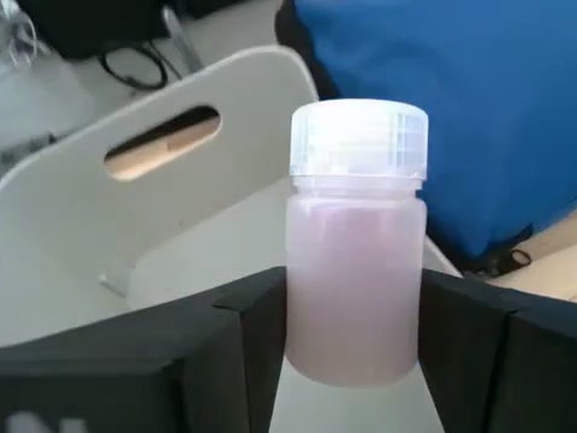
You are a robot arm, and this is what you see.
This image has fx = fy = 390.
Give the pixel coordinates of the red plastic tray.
This image doesn't seem to have a red plastic tray in it.

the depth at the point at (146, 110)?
18.4 cm.

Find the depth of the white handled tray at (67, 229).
18.9 cm.

